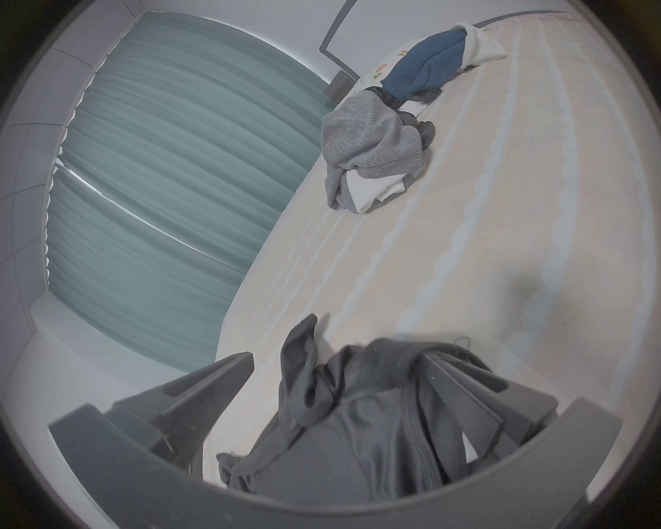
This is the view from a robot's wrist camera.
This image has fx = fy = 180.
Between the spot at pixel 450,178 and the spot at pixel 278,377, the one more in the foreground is the spot at pixel 450,178.
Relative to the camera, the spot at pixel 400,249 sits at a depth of 179 millimeters.
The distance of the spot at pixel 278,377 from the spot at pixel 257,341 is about 169 millimeters.
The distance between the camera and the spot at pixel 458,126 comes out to 172 millimeters.
